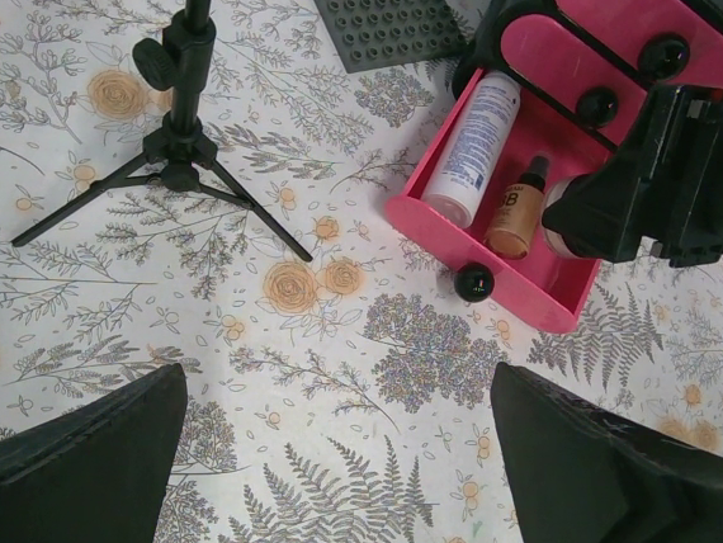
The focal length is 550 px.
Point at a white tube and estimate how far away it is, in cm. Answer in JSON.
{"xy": [461, 175], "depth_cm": 40.4}
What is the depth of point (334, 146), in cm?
43.4
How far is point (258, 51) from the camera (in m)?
0.43
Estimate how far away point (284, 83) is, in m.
0.43
